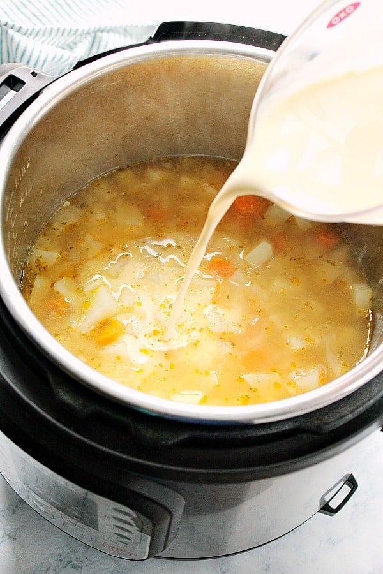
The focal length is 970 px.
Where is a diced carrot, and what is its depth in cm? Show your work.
Position in the image: (251, 204)
Endpoints: (233, 203), (269, 205)
Size in the image = √((269 - 233)² + (205 - 203)²) = 36 px
True size ≈ 2.4 cm
Depth = focal length · true size / size in the image = 970 · 2.4 / 36 = 64.7 cm
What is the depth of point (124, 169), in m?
0.655
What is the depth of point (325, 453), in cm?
45.0
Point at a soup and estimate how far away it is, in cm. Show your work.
Position in the image: (229, 304)
Endpoints: (32, 248), (367, 330)
Size in the image = √((367 - 32)² + (330 - 248)²) = 345 px
True size ≈ 21.1 cm
Depth = focal length · true size / size in the image = 970 · 21.1 / 345 = 59.3 cm
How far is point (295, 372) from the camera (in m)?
0.560
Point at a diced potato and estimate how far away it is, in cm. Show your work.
Position in the image: (99, 309)
Endpoints: (82, 332), (110, 291)
Size in the image = √((110 - 82)² + (332 - 291)²) = 50 px
True size ≈ 2.9 cm
Depth = focal length · true size / size in the image = 970 · 2.9 / 50 = 56.3 cm
